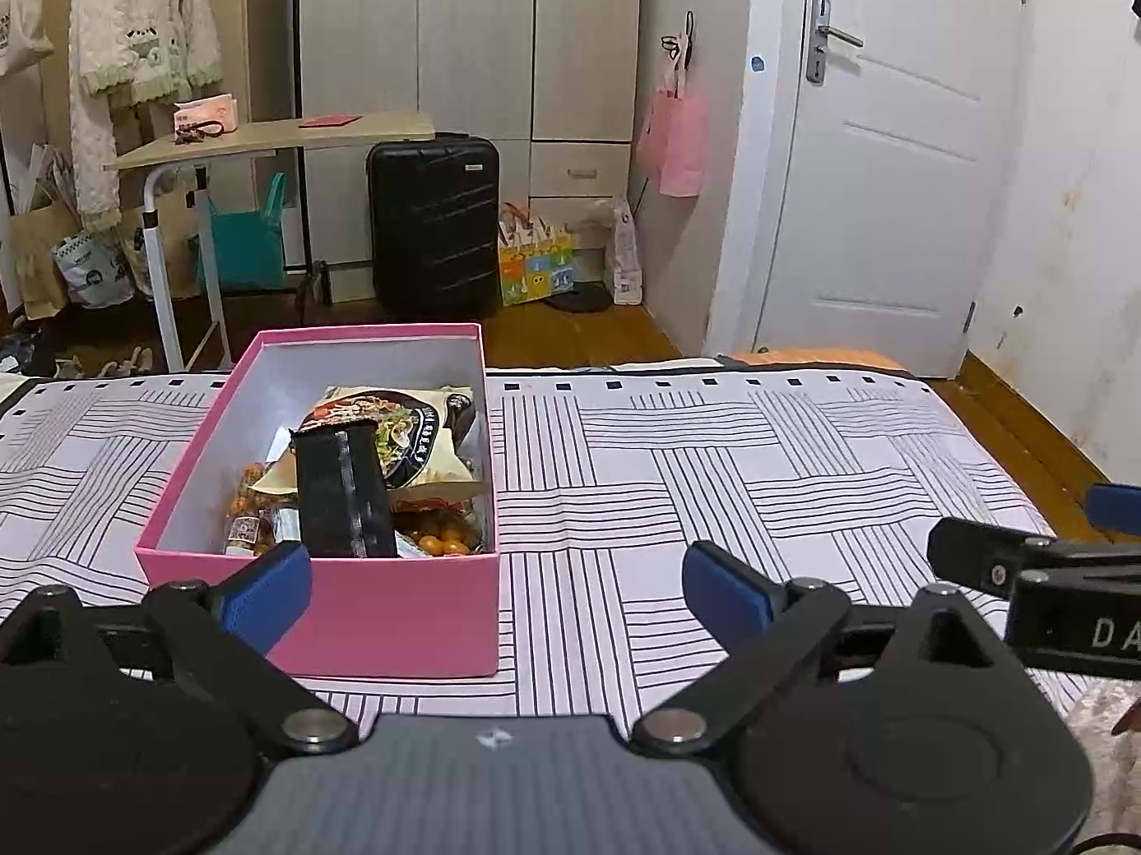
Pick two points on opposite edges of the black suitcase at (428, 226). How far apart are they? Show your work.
Actual span ≈ 34.6 cm
Edge pixels: (371, 227), (497, 226)
Span in the image = √((497 − 371)² + (227 − 226)²) = 126 px
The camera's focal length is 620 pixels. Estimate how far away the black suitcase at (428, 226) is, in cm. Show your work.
Depth = focal length × actual span ÷ span in the image = 620 × 34.6 ÷ 126 = 170.3 cm
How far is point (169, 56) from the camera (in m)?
1.20
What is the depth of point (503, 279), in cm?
182.7
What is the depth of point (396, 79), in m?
1.55
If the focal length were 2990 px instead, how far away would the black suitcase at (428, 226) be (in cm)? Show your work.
Depth = focal length × actual span ÷ span in the image = 2990 × 34.6 ÷ 126 = 821.1 cm
